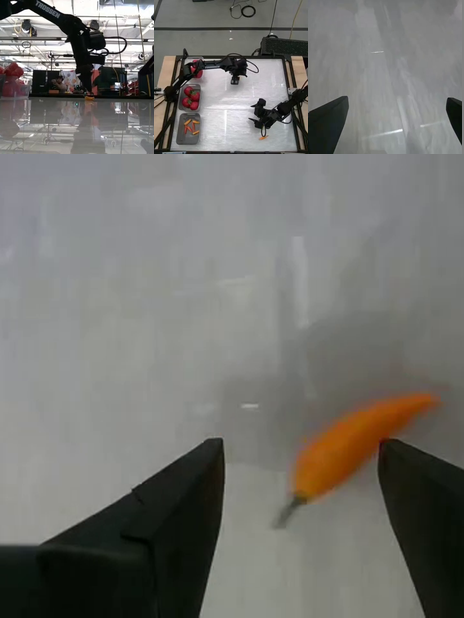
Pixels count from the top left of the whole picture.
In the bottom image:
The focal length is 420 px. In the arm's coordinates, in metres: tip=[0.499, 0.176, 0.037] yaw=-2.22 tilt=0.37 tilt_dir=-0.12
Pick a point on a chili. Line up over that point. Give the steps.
Chili: pixel (355, 444)
Going straight down, the gripper lands at: (313, 450)
Error right in the image: about 0.012 m
Error up in the image: about 0.002 m
Image right, in the arm's axes = (cos(yaw), sin(yaw)) = (cos(-2.22), sin(-2.22)) = (-0.605, -0.797)
Image up, in the arm's axes = (-sin(yaw), cos(yaw)) = (0.797, -0.605)
Move = error right * image right + error up * image up = 0.012 * (-0.605, -0.797) + 0.002 * (0.797, -0.605) = (-0.006, -0.011) m
Target = tip + move = (0.499, 0.176) + (-0.006, -0.011) = (0.493, 0.165) m
Distance to move = sqrt((-0.006)^2 + (-0.011)^2) = 0.013 m
Lined up before the move (within 0.02 m)? 0.013 < 0.02, so yes
